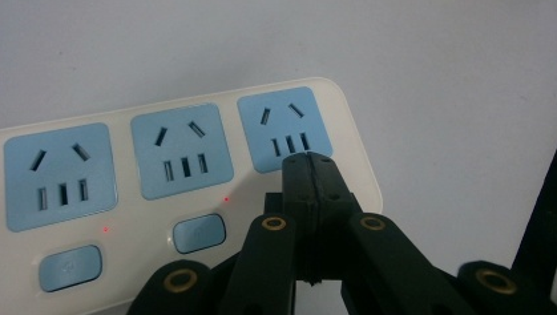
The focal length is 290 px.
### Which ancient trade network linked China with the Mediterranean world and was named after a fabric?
It was the Silk Road.

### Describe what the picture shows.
A black robotic gripper reaches over a cream-coloured power strip with blue sockets and blue buttons, lying on a plain pale surface.

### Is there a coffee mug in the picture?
No, there is no coffee mug in the picture.

### How far off is the spot at <188, 166> from the power strip located at <162, 198>? (in centimetres) Answer in a sentence.
That's roughly 1.5 cm.

### what depth is the power strip located at <162, 198> at
(in centimetres) Answer in a sentence.
I'd say 10.6 cm.

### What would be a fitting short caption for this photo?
Gripper over a power strip

### distance from camera to the spot at <523, 88>? (in centimetres) Tell me briefly.
Estimated at 18.9 cm.

